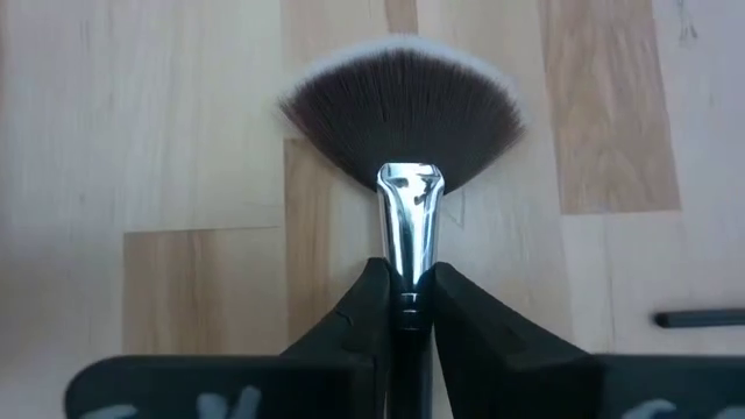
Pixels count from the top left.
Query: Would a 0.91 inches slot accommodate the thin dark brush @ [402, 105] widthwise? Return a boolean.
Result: False
